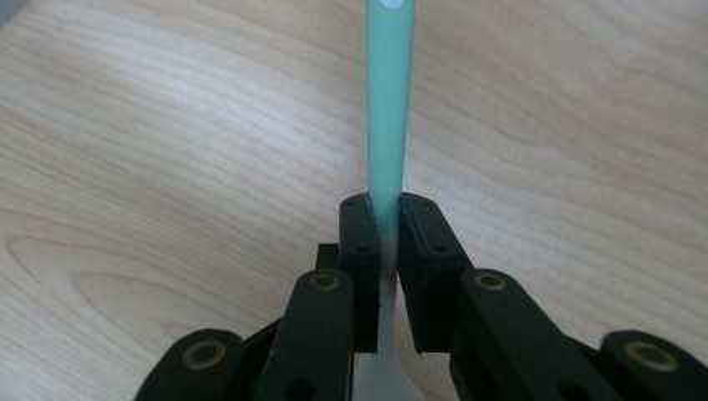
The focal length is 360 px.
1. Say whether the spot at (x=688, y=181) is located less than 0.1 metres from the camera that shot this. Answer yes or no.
No
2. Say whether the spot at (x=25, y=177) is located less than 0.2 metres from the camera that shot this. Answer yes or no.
Yes
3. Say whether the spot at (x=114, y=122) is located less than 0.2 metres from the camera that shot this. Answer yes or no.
Yes
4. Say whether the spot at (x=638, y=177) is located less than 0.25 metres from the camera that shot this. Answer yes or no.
Yes
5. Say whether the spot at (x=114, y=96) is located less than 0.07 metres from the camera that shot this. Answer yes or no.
No
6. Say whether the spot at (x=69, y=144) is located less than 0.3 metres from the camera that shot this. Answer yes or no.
Yes
